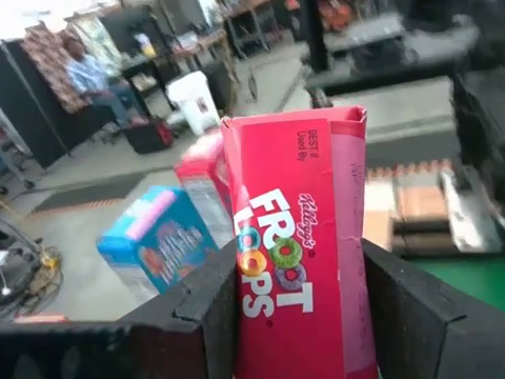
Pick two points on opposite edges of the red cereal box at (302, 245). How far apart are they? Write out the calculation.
Real span ≈ 2.9 cm
Endpoints: (238, 248), (359, 243)
Span in pixels = √((359 - 238)² + (248 - 243)²) = 121 px
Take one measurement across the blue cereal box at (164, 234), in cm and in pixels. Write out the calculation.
Real span ≈ 7.8 cm
Endpoints: (118, 274), (195, 210)
Span in pixels = √((195 - 118)² + (274 - 210)²) = 100 px
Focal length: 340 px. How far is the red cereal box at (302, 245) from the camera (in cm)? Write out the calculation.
Depth = focal length · real span / span in pixels = 340 · 2.9 / 121 = 8.1 cm
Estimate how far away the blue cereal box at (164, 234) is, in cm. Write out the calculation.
Depth = focal length · real span / span in pixels = 340 · 7.8 / 100 = 26.5 cm
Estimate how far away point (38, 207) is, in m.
3.62
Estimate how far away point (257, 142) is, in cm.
8.2
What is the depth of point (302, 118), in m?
0.08
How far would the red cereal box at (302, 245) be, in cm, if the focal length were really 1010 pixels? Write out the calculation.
Depth = focal length · real span / span in pixels = 1010 · 2.9 / 121 = 24.2 cm
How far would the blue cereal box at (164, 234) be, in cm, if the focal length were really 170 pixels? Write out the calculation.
Depth = focal length · real span / span in pixels = 170 · 7.8 / 100 = 13.3 cm
